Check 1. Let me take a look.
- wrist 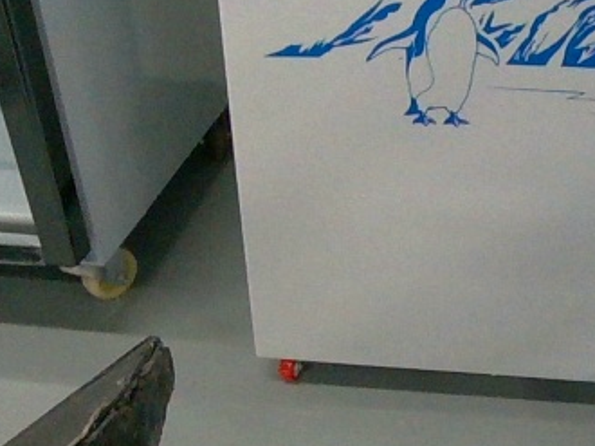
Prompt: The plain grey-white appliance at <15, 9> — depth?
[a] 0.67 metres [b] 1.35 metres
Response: [a] 0.67 metres

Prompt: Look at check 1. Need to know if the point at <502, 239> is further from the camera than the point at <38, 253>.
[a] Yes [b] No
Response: [b] No

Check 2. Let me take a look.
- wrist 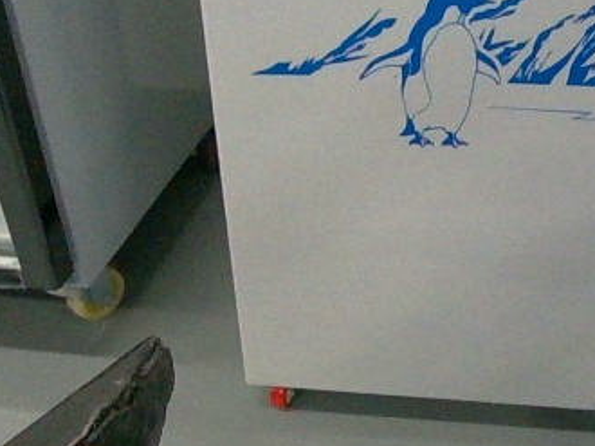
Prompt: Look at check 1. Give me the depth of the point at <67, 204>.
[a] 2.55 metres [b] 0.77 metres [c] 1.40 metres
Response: [b] 0.77 metres

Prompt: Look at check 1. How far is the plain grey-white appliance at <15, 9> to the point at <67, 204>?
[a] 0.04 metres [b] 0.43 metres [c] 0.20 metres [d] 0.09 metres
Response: [c] 0.20 metres

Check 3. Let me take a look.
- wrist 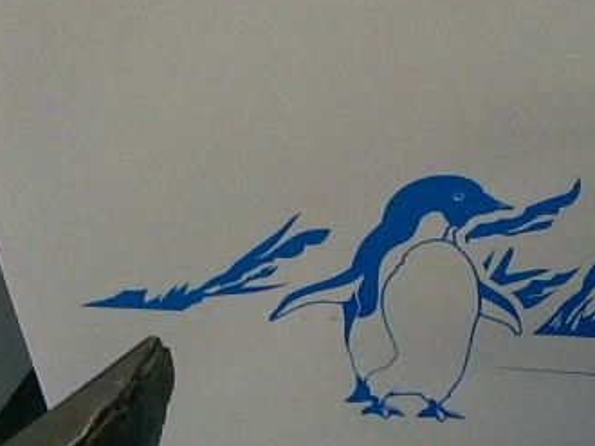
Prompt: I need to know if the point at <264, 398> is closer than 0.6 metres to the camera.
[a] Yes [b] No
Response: [a] Yes

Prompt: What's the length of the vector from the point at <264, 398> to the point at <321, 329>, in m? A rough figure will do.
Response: 0.05 metres.

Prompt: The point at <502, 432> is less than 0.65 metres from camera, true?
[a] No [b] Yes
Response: [b] Yes

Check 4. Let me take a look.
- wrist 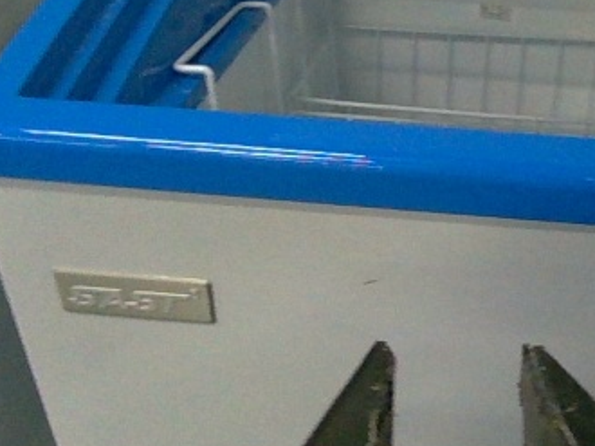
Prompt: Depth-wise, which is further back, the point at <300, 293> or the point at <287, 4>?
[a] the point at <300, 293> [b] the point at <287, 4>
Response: [b] the point at <287, 4>

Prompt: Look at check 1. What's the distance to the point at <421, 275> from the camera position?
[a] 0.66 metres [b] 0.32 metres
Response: [a] 0.66 metres

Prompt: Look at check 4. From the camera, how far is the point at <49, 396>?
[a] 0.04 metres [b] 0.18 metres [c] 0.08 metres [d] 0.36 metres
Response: [d] 0.36 metres

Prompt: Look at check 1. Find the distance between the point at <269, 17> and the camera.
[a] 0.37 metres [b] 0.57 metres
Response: [b] 0.57 metres

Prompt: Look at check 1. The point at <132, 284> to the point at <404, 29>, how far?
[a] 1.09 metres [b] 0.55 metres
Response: [b] 0.55 metres

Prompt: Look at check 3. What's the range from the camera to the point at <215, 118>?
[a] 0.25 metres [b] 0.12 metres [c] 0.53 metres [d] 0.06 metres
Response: [a] 0.25 metres

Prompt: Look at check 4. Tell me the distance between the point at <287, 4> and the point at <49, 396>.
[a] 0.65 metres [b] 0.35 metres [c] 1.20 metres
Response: [b] 0.35 metres

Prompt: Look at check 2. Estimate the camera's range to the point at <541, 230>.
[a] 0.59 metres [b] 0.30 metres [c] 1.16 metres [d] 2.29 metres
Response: [a] 0.59 metres

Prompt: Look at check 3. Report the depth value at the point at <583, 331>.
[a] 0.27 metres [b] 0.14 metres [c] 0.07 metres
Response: [a] 0.27 metres

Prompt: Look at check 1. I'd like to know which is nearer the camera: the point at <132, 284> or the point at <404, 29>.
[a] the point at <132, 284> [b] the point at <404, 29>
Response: [b] the point at <404, 29>

